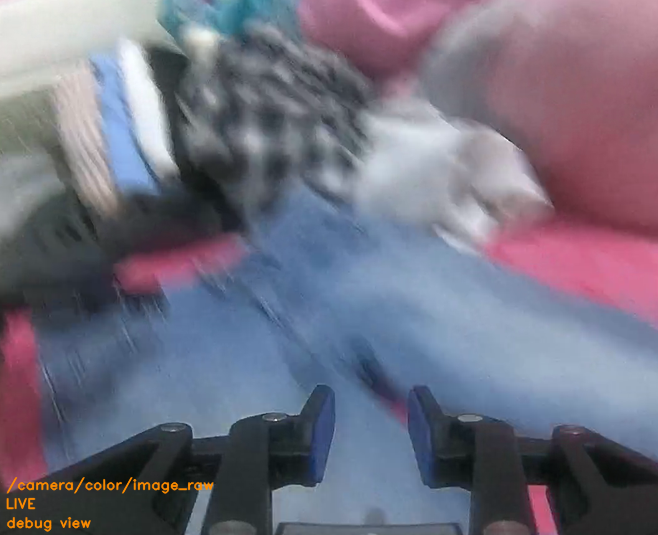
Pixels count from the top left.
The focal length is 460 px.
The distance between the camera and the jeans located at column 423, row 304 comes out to 36.4cm.
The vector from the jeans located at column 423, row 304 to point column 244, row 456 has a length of 30.0cm.
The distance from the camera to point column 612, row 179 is 44.7cm.
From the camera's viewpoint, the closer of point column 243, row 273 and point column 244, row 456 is point column 244, row 456.
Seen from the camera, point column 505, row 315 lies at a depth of 35.2cm.
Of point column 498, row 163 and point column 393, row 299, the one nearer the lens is point column 393, row 299.
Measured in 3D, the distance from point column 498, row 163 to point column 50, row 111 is 70.0cm.
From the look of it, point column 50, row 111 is 66.3cm from the camera.
